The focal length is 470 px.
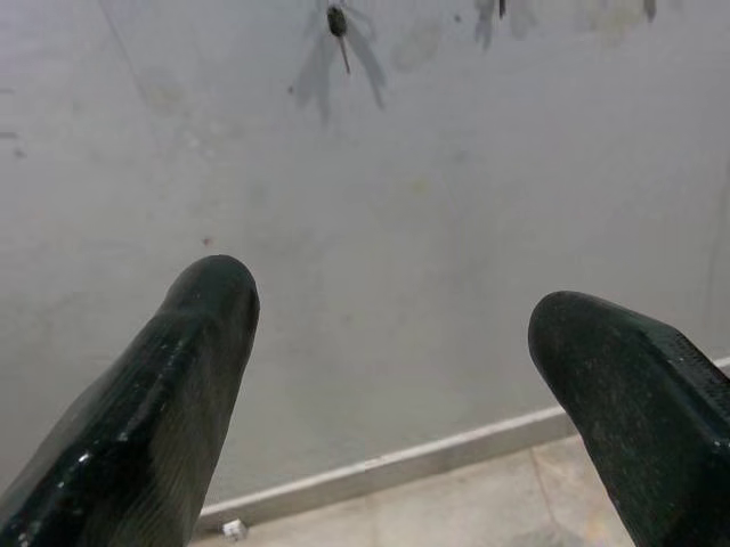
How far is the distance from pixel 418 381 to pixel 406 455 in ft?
0.61

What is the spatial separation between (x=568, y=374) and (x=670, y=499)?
2.9 cm

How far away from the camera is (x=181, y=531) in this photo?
68mm

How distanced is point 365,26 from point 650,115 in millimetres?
494

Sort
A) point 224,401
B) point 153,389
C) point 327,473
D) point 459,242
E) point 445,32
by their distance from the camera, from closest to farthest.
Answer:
point 153,389 → point 224,401 → point 445,32 → point 459,242 → point 327,473

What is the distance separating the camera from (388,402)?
899mm

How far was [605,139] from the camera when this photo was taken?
764mm

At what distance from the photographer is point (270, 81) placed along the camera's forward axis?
635 mm

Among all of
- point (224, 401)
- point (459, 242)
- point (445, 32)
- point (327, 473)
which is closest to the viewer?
point (224, 401)

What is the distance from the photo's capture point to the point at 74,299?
30.07 inches

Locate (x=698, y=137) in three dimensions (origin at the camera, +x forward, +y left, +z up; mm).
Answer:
(785, -563, 227)

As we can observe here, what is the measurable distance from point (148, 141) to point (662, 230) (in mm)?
866

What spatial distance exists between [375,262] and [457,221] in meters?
0.15

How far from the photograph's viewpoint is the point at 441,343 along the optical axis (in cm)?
86.2

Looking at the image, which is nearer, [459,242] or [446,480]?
[459,242]

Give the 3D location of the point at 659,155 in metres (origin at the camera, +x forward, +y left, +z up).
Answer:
(0.787, -0.499, 0.196)

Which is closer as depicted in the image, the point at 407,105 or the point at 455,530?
the point at 407,105

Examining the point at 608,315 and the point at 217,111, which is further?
the point at 217,111

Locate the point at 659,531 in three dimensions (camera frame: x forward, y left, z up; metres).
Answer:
(0.067, -0.042, -0.038)

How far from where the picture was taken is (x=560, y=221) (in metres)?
0.81

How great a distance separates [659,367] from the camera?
67 mm

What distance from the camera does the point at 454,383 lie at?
90.5 centimetres

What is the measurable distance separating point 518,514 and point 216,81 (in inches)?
36.29
